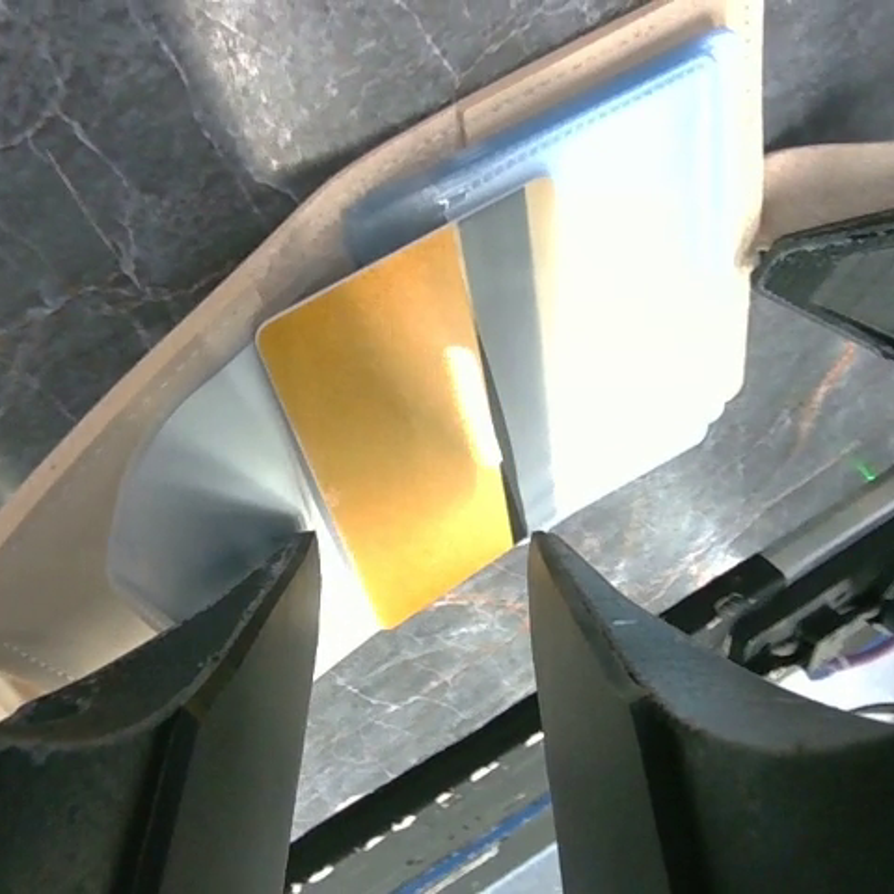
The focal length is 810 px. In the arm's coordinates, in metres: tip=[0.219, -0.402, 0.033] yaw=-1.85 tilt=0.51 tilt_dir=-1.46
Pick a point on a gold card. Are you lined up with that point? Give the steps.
Gold card: at (369, 349)
Spot straight below the gripper: (397, 513)
Error right in the image ≈ -0.004 m
Error up in the image ≈ 0.038 m
Image right, in the arm's axes = (cos(yaw), sin(yaw)) = (cos(-1.85), sin(-1.85)) = (-0.276, -0.961)
Image up, in the arm's axes = (-sin(yaw), cos(yaw)) = (0.961, -0.276)
Move = error right * image right + error up * image up = -0.004 * (-0.276, -0.961) + 0.038 * (0.961, -0.276) = (0.038, -0.007) m
Target = tip + move = (0.219, -0.402) + (0.038, -0.007) = (0.257, -0.409) m
Length of the move = sqrt(0.038^2 + (-0.007)^2) = 0.039 m
Lined up (within 0.02 m)? 0.039 >= 0.02, so no
